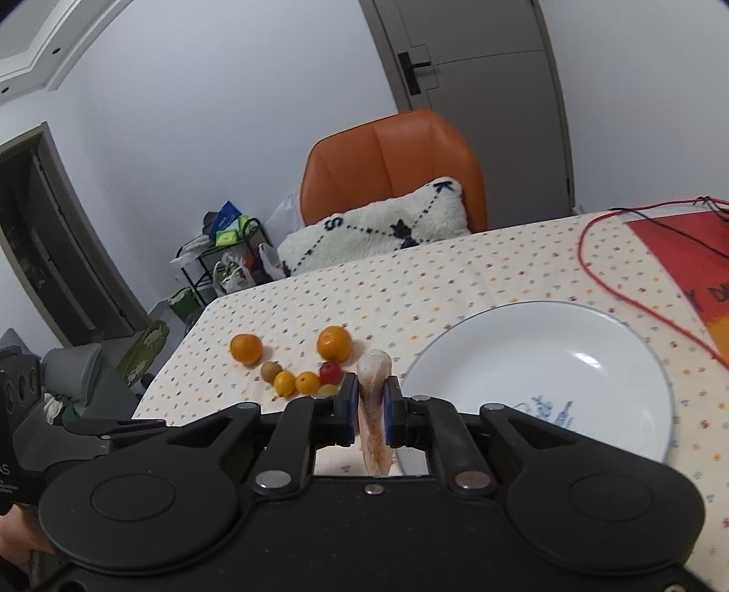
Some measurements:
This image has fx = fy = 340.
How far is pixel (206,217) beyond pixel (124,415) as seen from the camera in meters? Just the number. 0.75
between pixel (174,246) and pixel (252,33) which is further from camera pixel (174,246)
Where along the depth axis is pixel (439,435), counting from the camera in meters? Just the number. 0.08
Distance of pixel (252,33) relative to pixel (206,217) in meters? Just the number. 1.22
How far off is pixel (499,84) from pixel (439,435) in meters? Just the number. 1.86
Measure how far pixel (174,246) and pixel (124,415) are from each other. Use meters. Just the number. 1.42
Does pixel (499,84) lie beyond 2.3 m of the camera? No
